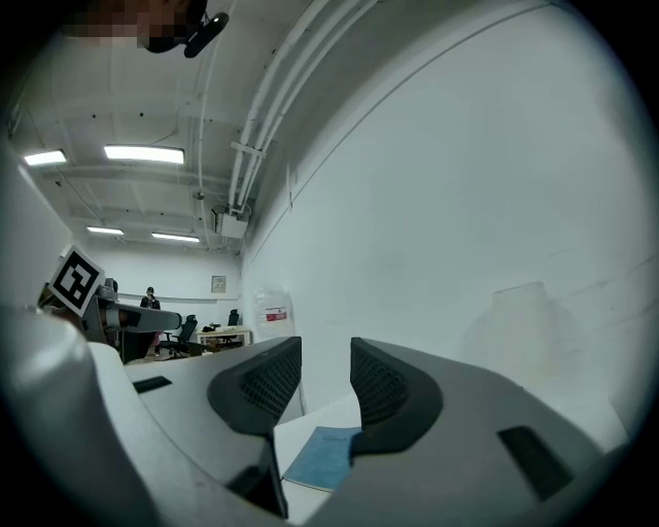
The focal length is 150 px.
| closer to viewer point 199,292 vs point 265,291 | point 265,291 |
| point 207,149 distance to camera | 191 cm |
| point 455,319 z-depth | 35 cm |
